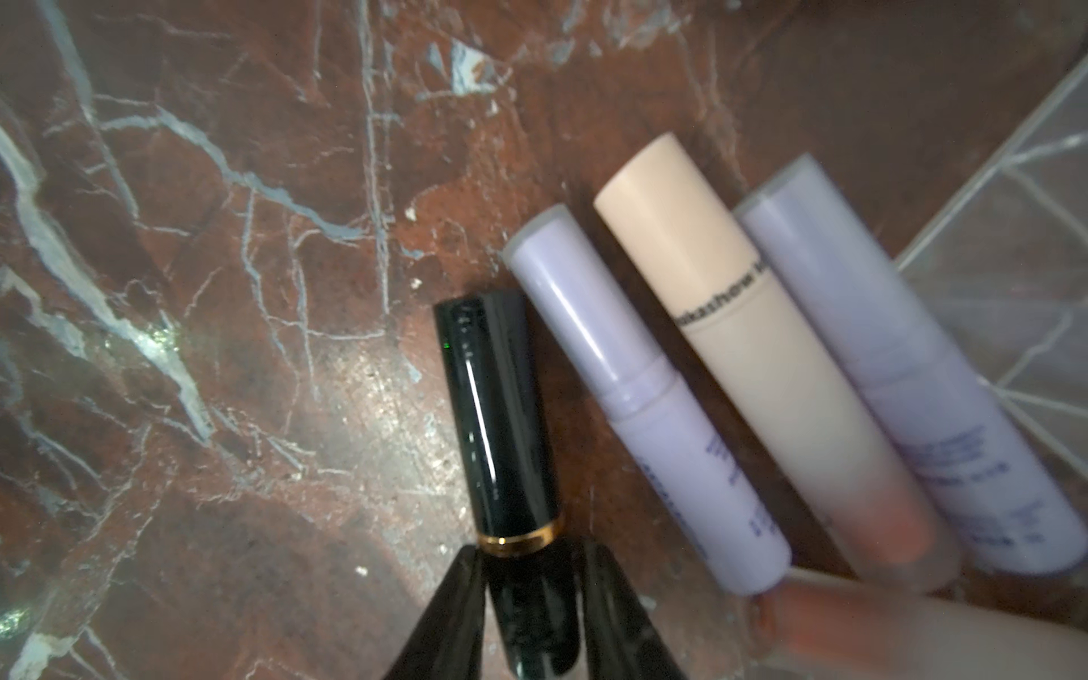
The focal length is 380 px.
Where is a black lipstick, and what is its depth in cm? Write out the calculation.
Location: (508, 463)
Edge pixels: (468, 494), (555, 478)
Size in the image = √((555 − 468)² + (494 − 478)²) = 88 px
True size ≈ 1.9 cm
Distance from the camera = focal length × true size / size in the image = 380 × 1.9 / 88 = 8.2 cm
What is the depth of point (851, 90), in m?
0.077
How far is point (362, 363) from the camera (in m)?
0.100
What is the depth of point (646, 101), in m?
0.082
